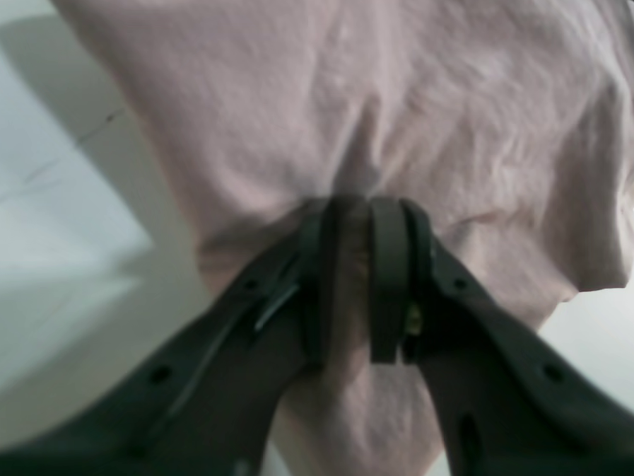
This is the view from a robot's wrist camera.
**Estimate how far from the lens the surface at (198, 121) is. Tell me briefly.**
Close to 10.3 centimeters.

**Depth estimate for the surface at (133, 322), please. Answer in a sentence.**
It's about 10.8 centimeters away.

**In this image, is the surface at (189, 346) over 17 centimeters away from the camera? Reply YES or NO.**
NO.

